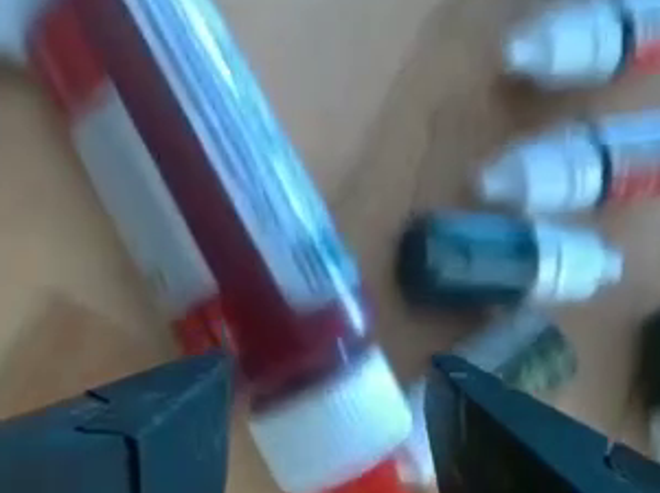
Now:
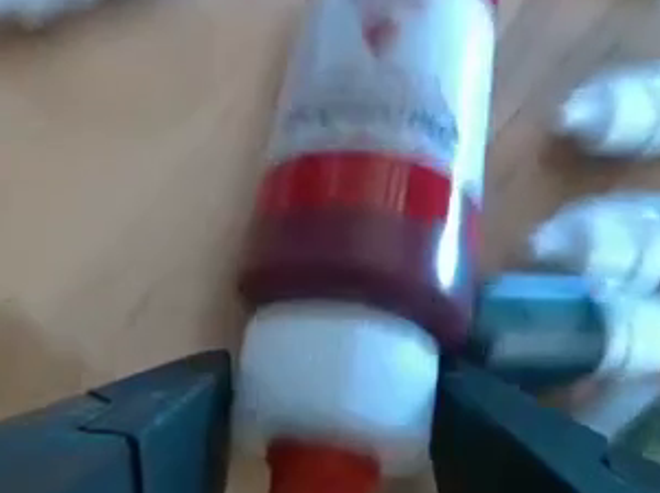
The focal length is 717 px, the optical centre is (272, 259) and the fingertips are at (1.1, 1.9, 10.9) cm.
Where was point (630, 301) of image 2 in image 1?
[559, 235]
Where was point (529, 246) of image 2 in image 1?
[479, 182]
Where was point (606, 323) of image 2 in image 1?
[537, 255]
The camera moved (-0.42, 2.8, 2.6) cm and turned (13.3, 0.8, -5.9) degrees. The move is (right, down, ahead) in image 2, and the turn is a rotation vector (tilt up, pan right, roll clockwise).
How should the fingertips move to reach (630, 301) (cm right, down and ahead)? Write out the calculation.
In image 1: (559, 235)
Lens distortion: small
Without the rotation = (559, 235) rotated by (-13.3, -0.8, 5.9) degrees = (546, 433)
Shift in y = 433 - 301 = 132 px
Pixels from centre = 433 - 259 = 174 px
Depth = (focal length * move down - pixels from centre * move ahead) / shift = (717 * 2.8 - 174 * 2.6) / 132 = (2007.6 - 452.4) / 132 = 1555.2 / 132 = 11.8 cm
Right of the camera = (x - centre x) * depth / focal length = (630 - 272) * 11.8 / 717 = 5.9 cm
Down from the camera = (y - centre y) * depth / focal length = (301 - 259) * 11.8 / 717 = 0.7 cm
Offset = (right, down, depth) - fingertips = (5.9, 0.7, 11.8) - (1.1, 1.9, 10.9) = (4.8, -1.2, 0.9) cm
Between the fingers? maybe
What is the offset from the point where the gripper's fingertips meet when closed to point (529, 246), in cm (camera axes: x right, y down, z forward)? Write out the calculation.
In image 1: (479, 182)
Lens distortion: small
Without the rotation = (479, 182) rotated by (-13.3, -0.8, 5.9) degrees = (467, 370)
Shift in y = 370 - 246 = 124 px
Pixels from centre = 370 - 259 = 111 px
Depth = (focal length * move down - pixels from centre * move ahead) / shift = (717 * 2.8 - 111 * 2.6) / 124 = (2007.6 - 288.6) / 124 = 1719 / 124 = 13.9 cm
Right of the camera = (x - centre x) * depth / focal length = (529 - 272) * 13.9 / 717 = 5.0 cm
Down from the camera = (y - centre y) * depth / focal length = (246 - 259) * 13.9 / 717 = -0.3 cm
Offset = (right, down, depth) - fingertips = (5.0, -0.3, 13.9) - (1.1, 1.9, 10.9) = (3.9, -2.2, 3.0) cm
Between the fingers? no
